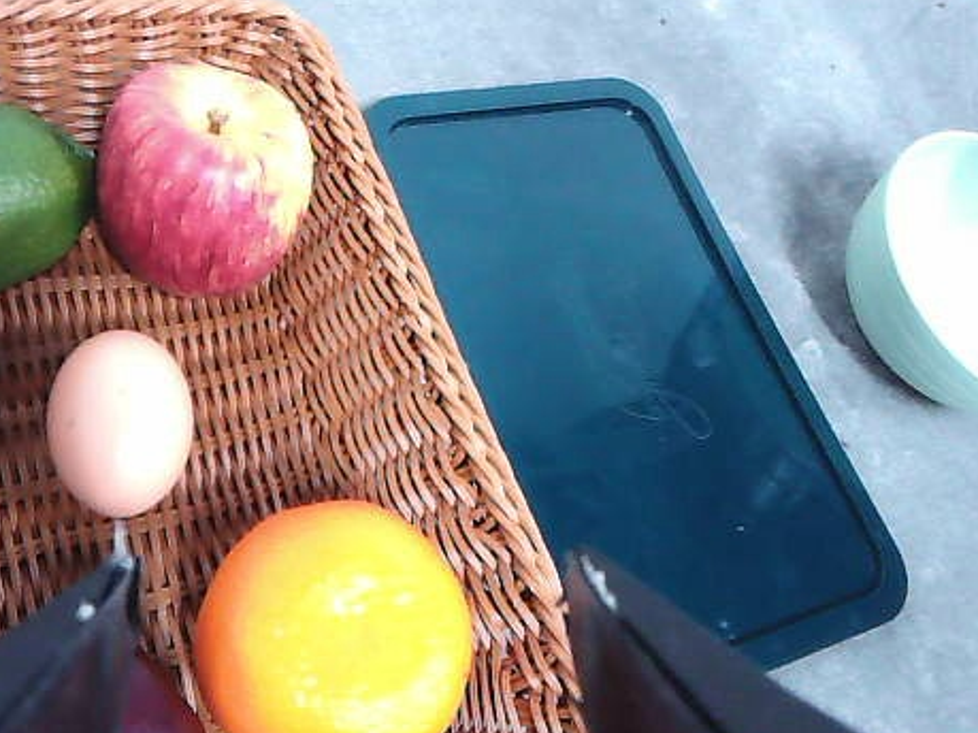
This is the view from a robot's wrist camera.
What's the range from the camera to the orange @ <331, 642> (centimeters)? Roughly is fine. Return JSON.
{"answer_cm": 25}
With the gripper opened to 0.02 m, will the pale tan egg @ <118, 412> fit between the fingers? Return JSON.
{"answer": false}
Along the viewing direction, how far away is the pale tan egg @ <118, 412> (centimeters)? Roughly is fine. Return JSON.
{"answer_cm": 28}
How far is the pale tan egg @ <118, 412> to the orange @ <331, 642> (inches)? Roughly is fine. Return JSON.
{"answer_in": 4}
